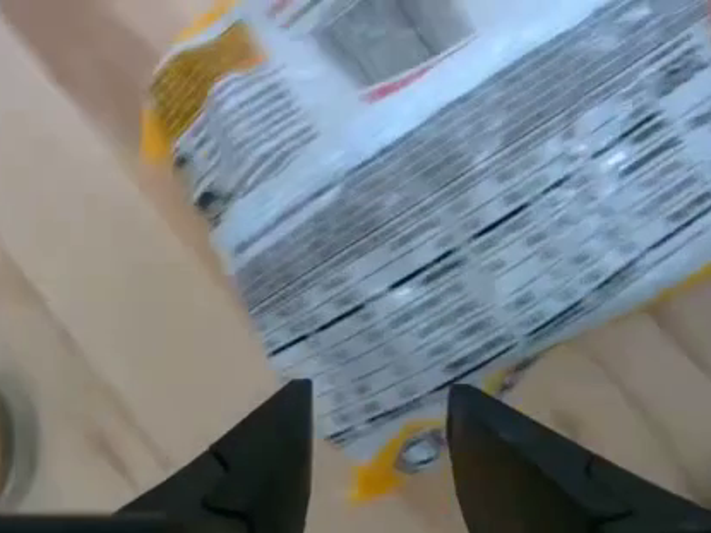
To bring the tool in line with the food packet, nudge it right.
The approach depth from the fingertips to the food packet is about 1 centimetre.
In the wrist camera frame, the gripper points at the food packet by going up.
